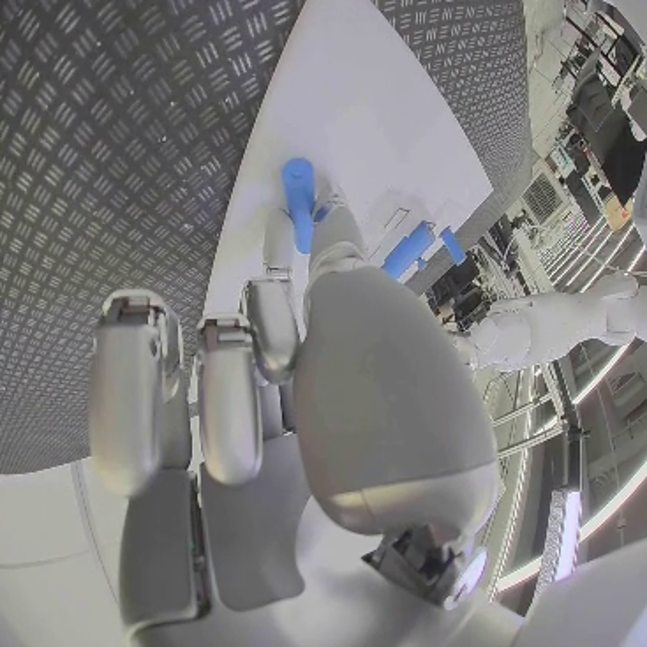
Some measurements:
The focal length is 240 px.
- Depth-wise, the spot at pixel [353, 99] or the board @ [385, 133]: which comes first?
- the spot at pixel [353, 99]
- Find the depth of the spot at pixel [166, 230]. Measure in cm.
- 9 centimeters
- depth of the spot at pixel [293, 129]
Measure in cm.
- 8 centimeters
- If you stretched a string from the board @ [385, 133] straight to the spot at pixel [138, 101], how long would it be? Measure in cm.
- 11 centimeters
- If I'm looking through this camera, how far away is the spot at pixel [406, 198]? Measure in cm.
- 17 centimeters
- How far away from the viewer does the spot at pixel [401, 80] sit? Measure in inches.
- 3 inches
